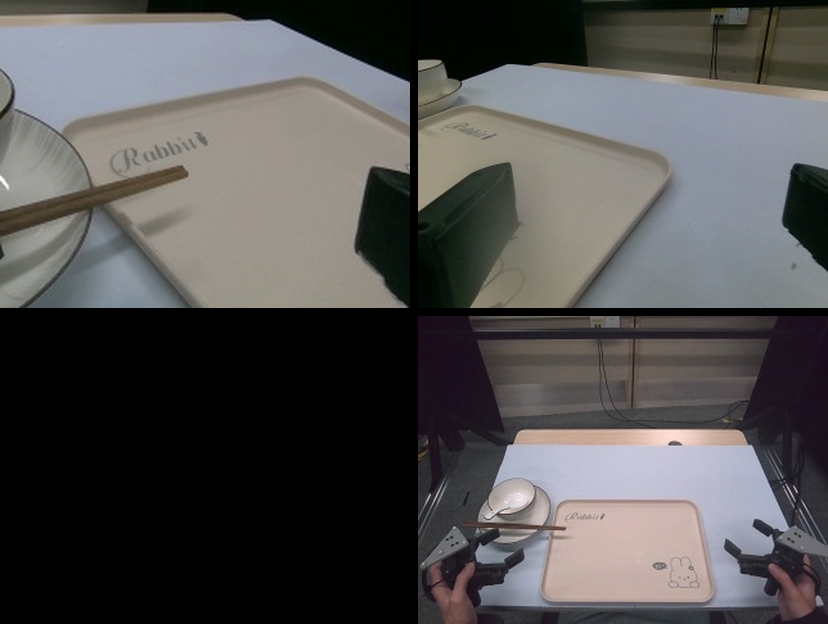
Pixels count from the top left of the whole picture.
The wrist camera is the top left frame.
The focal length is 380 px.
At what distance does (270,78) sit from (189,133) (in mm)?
222

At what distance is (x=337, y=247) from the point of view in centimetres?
26.8

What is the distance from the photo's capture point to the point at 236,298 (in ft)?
0.679

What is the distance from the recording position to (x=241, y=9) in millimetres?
1414

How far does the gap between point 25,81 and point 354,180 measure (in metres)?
0.303

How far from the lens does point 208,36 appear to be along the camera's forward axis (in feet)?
1.973

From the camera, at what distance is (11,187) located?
0.687 feet

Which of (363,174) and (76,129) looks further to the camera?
(363,174)

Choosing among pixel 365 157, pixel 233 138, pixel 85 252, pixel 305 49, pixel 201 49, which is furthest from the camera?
pixel 305 49

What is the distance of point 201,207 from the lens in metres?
0.258

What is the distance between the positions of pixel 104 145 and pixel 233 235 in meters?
0.114

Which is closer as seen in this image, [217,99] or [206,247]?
[206,247]

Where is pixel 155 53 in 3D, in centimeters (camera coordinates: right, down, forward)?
(-6.3, -12.7, 47.8)

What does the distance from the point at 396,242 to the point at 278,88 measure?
400mm

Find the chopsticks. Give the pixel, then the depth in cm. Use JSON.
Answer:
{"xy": [92, 199], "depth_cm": 18.2}

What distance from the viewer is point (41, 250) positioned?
17.7cm

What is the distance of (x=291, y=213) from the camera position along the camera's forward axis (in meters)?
0.283

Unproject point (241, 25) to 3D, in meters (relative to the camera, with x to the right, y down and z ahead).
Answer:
(0.063, -0.230, 0.706)
